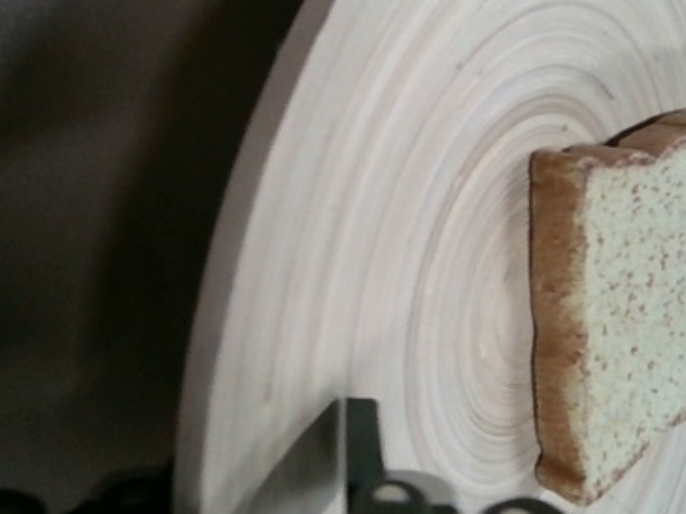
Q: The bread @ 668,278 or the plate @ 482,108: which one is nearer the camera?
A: The plate, I think.
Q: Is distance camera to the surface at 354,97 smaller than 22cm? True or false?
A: True.
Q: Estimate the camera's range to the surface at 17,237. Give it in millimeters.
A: Looks like 130mm.
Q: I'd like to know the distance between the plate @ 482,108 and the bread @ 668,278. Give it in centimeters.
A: Just about 11.0cm.
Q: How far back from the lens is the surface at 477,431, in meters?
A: 0.224m, roughly.
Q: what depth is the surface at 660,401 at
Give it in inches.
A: 10.4in.
